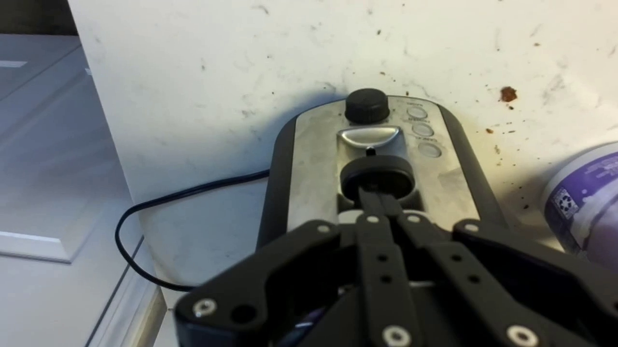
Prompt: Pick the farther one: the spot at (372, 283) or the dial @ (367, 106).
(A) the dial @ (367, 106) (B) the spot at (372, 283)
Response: A

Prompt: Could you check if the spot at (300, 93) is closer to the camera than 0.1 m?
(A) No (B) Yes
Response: A

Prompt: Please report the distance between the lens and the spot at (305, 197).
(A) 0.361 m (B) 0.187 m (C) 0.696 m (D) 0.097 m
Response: B

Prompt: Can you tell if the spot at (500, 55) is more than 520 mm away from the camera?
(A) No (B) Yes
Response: A

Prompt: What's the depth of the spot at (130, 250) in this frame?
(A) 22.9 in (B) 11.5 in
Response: A

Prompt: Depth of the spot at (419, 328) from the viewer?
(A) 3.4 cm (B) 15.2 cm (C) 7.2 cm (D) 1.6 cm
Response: C

